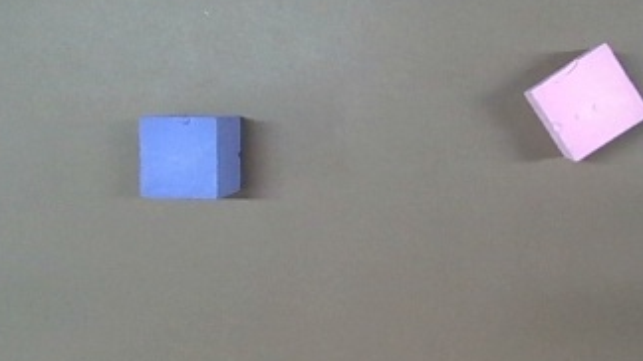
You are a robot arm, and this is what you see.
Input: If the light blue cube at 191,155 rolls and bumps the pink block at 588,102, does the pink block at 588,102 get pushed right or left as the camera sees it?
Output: right
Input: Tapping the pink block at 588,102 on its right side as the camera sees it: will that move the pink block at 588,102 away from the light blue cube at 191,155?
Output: no
